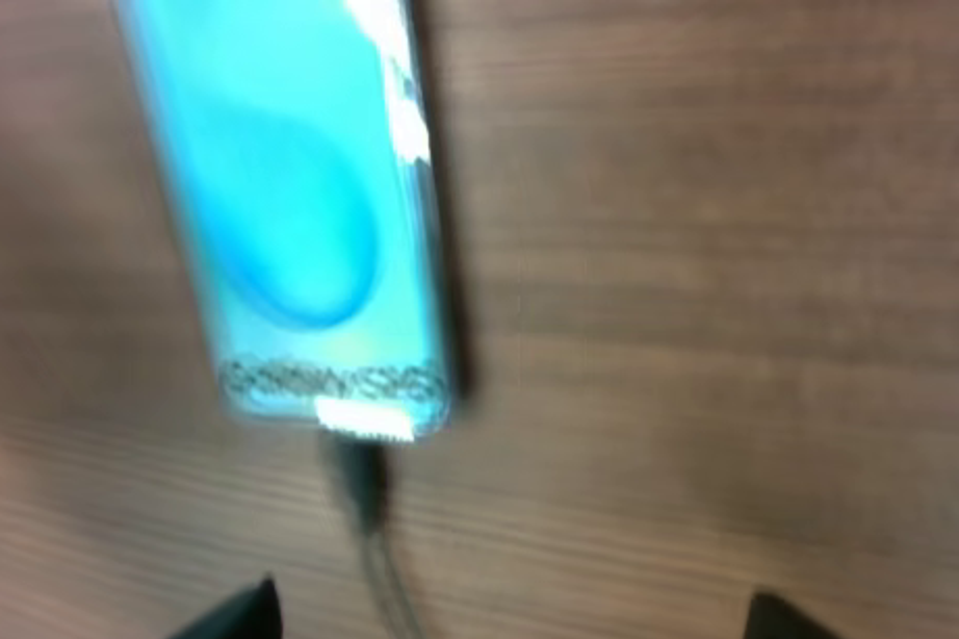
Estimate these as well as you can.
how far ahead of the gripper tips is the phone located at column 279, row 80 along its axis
About 8.5 cm along the axis.
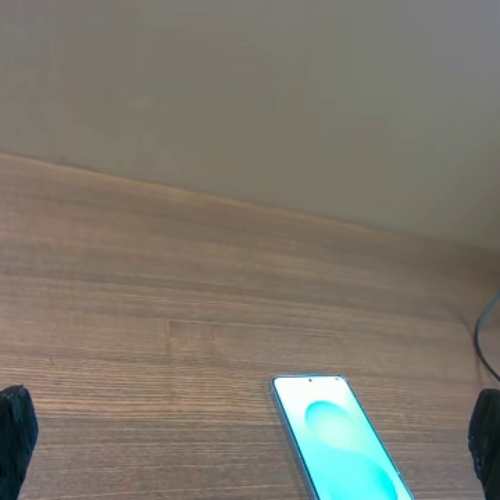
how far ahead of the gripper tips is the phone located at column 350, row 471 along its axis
About 13.6 cm along the axis.
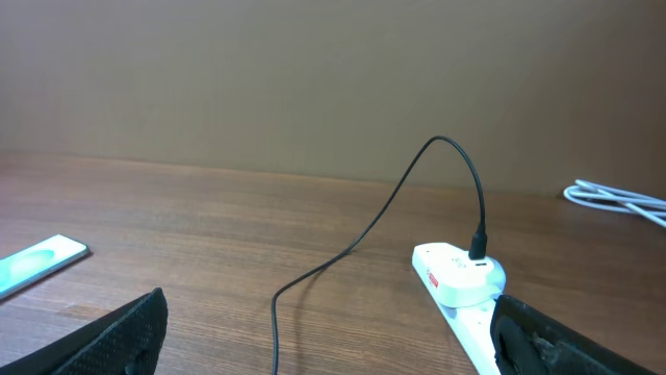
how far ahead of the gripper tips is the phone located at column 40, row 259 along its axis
About 24.3 cm along the axis.
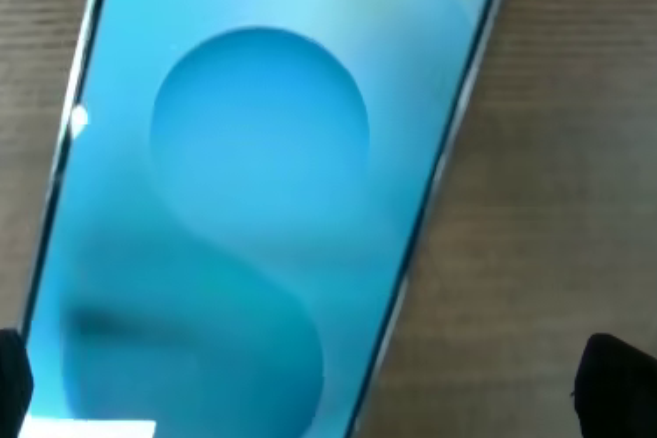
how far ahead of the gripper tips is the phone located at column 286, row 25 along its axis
About 3.2 cm along the axis.
